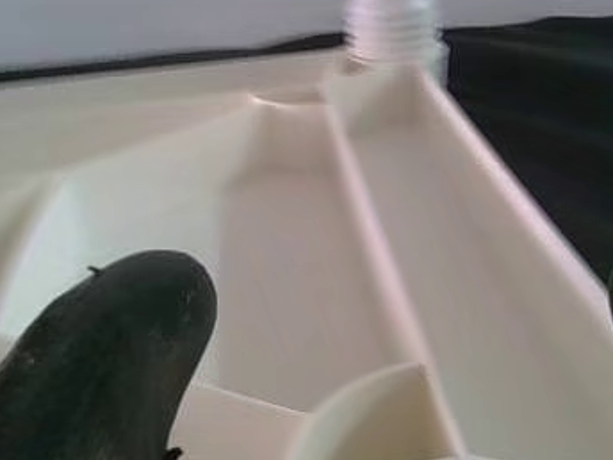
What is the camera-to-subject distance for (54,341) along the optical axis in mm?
73

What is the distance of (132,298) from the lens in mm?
84

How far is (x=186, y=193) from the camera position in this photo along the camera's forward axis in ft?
0.964

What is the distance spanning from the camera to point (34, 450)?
0.062 meters

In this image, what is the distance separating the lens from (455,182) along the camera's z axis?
278 mm

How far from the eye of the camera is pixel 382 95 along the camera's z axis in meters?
0.360

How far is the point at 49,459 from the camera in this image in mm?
63

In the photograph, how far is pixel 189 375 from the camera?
95 mm

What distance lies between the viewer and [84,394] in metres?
0.069
